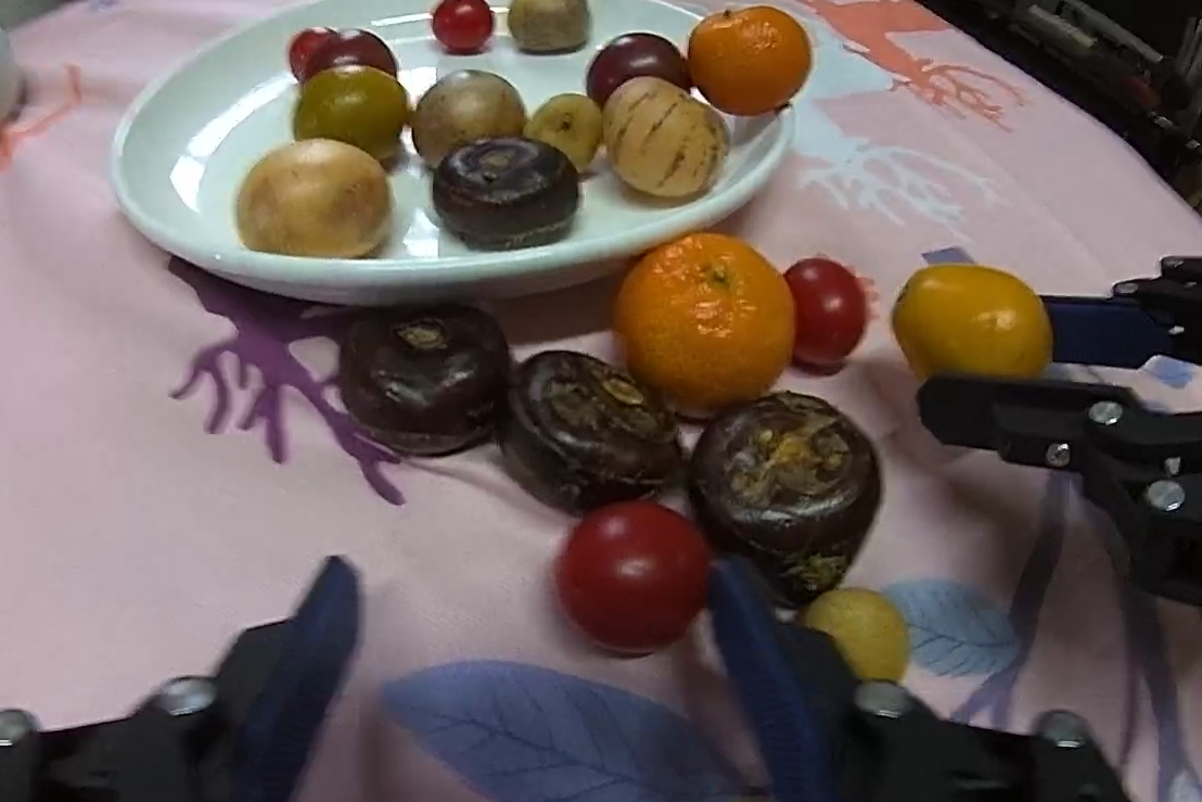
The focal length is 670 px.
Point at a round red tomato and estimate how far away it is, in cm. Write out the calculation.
Pixel: (631, 569)
Endpoints: (570, 533), (695, 616)
Span in pixels = √((695 − 570)² + (616 − 533)²) = 150 px
Physical span ≈ 2.8 cm
Depth = focal length × physical span / span in pixels = 670 × 2.8 / 150 = 12.5 cm
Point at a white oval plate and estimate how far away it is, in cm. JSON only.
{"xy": [204, 123], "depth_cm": 23.9}
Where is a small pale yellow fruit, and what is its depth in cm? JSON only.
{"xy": [872, 637], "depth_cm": 10.9}
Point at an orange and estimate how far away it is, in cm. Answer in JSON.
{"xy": [704, 319], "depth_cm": 14.7}
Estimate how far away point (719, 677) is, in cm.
12.5
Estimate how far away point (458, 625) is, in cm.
13.3
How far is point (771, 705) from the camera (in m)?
0.080
